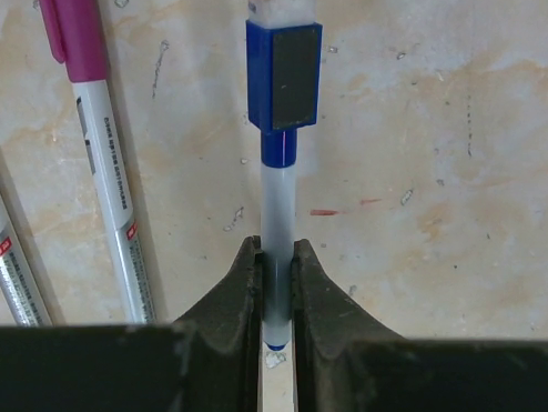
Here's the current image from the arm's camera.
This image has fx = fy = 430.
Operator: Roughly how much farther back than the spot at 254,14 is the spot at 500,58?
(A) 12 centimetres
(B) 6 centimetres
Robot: B
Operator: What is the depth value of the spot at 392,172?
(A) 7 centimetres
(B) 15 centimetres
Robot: B
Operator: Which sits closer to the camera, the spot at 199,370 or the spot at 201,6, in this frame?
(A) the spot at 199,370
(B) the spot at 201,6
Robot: A
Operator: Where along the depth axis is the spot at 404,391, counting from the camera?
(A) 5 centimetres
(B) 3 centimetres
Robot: B
